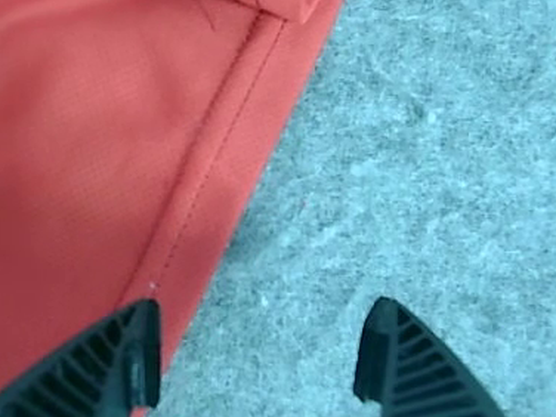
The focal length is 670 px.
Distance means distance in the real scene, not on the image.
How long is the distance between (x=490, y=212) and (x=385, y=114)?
37 millimetres

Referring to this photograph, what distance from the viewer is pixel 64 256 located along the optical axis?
0.519 feet

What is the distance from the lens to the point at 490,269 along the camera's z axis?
0.581 ft

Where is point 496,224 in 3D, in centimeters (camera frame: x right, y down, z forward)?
(5.6, 0.4, 17.9)

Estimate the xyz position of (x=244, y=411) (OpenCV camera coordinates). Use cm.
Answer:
(-0.8, 5.0, 16.6)

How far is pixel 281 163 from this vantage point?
17.6cm

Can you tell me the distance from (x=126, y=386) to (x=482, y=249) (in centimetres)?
10.3

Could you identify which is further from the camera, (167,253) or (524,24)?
(524,24)

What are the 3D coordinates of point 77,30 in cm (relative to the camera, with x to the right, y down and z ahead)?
(-5.0, -4.5, 16.4)

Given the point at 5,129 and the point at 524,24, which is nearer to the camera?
the point at 5,129

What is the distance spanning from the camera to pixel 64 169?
0.526 ft

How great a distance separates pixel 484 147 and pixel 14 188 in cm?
12.1

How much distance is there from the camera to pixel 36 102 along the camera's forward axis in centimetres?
16.1

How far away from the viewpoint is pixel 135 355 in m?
0.115

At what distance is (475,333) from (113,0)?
4.89 inches

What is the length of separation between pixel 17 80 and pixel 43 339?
0.208 ft

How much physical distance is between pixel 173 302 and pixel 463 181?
3.20 inches

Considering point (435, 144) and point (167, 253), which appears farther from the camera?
point (435, 144)

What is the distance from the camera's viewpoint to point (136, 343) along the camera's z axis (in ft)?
0.376

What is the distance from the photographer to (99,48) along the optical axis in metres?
0.165

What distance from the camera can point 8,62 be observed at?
160 millimetres
